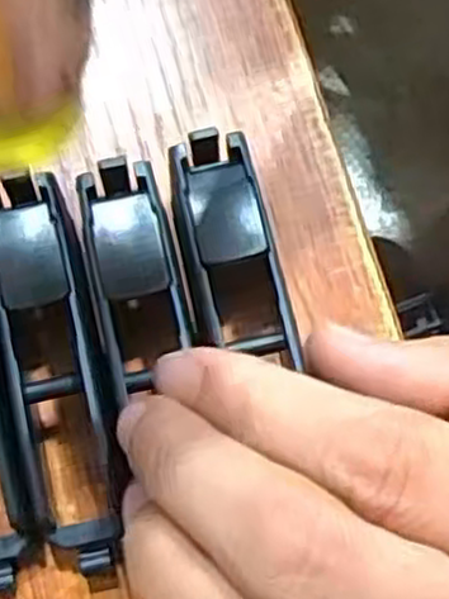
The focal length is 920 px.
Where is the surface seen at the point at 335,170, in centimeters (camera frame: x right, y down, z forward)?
(2.2, -2.6, 18.9)

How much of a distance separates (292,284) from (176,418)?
5.2 cm

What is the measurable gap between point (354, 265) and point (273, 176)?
0.024 metres

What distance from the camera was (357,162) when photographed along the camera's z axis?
487mm

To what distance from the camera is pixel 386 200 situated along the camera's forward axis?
1.580ft

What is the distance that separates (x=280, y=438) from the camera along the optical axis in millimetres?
138

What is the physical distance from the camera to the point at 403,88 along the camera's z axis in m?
0.464

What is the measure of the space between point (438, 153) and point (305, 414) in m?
0.358

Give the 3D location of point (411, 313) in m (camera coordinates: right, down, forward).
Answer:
(0.098, 0.008, 0.494)

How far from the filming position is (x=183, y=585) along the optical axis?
12.7cm

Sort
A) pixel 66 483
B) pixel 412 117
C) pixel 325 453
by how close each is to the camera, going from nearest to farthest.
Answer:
1. pixel 325 453
2. pixel 66 483
3. pixel 412 117

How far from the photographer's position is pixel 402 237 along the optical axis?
481 mm

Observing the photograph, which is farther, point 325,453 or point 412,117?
point 412,117

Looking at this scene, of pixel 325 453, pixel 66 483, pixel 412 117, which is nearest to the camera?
pixel 325 453

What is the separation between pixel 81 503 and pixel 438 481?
74mm

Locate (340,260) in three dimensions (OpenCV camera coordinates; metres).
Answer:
(0.023, -0.008, 0.185)

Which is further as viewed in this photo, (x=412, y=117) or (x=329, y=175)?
(x=412, y=117)

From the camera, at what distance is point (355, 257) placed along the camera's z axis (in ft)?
0.608

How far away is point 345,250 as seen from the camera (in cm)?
18.6

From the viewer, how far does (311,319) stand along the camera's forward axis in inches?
7.14

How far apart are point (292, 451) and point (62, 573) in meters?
0.060
